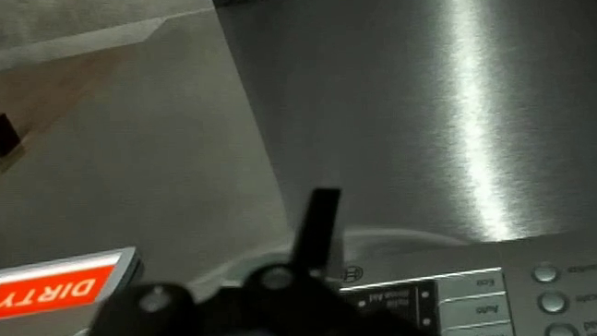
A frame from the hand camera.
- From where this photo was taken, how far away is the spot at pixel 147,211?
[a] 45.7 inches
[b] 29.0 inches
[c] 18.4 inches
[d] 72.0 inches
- [c]
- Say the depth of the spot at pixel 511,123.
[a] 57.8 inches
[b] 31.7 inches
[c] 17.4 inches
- [c]
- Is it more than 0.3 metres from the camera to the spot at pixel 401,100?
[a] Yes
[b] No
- [a]
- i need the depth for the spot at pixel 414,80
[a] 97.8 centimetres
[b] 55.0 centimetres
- [b]
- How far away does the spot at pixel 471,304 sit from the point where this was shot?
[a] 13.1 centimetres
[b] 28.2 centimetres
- [b]
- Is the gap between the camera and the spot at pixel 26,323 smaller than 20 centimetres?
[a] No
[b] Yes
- [a]
